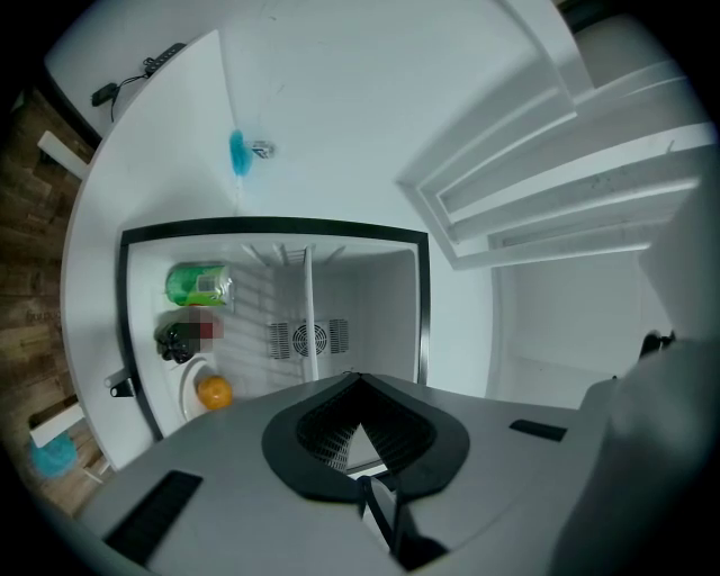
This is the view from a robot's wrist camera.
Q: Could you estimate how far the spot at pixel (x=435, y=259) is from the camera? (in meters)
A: 1.24 m
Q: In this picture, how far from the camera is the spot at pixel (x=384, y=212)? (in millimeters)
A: 1009 mm
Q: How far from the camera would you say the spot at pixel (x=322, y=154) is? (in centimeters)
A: 76 cm
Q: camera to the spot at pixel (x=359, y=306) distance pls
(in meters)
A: 0.45 m
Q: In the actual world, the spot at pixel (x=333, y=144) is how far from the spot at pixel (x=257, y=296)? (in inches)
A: 33 in
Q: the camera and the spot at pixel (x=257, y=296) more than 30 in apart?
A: nope
